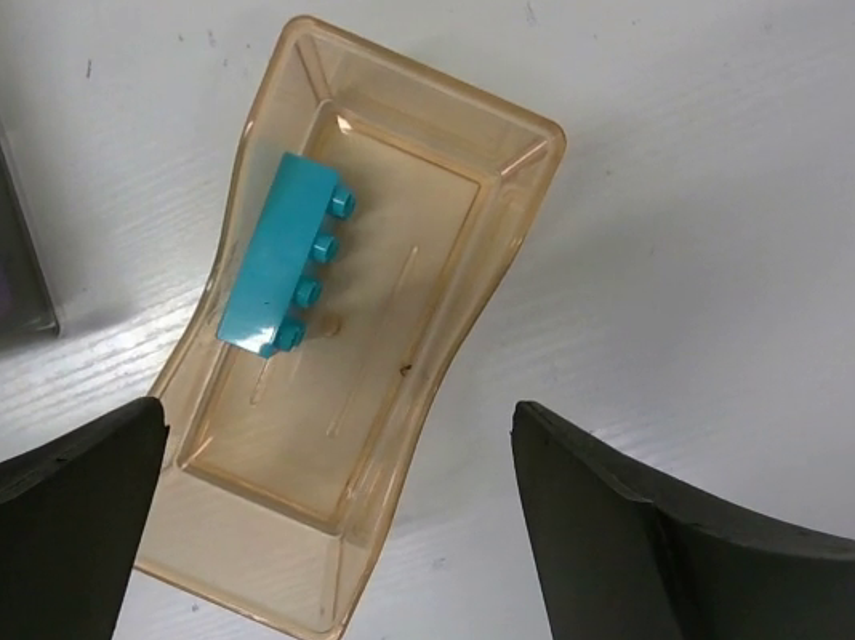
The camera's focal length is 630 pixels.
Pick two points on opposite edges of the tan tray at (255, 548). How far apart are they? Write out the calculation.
True size ~ 16.0 cm
Edge pixels: (204, 597), (432, 71)
Size in the image = sqrt((432 - 204)**2 + (597 - 71)**2) = 573 px
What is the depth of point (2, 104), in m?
0.23
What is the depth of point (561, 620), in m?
0.11
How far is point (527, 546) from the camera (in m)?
0.24
